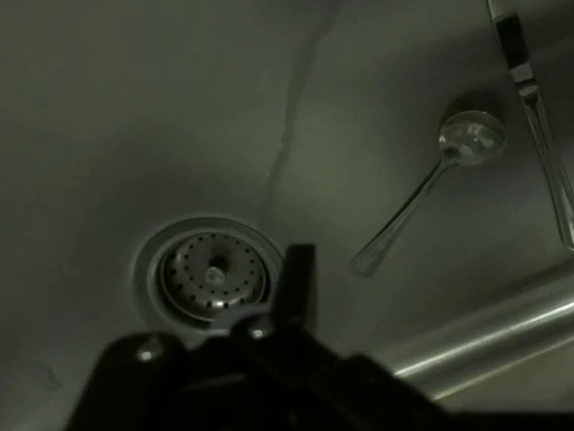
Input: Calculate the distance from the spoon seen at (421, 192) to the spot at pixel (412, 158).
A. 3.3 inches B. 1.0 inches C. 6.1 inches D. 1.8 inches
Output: B.
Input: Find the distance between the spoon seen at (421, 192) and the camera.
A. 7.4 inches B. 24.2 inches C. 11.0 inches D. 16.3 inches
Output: D.
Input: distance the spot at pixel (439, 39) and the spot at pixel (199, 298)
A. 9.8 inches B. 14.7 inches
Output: A.
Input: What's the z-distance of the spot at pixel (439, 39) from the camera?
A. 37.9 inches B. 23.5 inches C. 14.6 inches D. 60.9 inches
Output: C.
